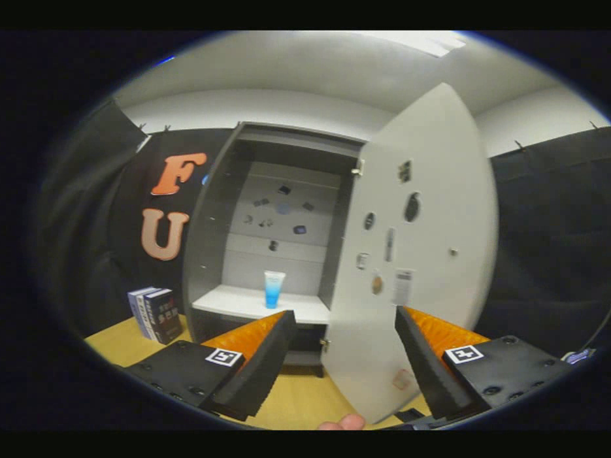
Taking depth into account, what's the distance between pixel x=248, y=312 and pixel x=226, y=296?
132 millimeters
Find the distance between the open door at x=425, y=211 and the cabinet shelf at x=229, y=301.
567 millimeters
closer to camera: the cabinet shelf at x=229, y=301 or the open door at x=425, y=211?
The open door
Next, the distance between pixel x=234, y=348 and pixel x=309, y=360.
620 millimeters
How far away from the viewer does pixel x=226, y=296 sit?
604 millimeters
Measure how far pixel x=510, y=161 and pixel x=438, y=256 are from each other.
1299 millimeters
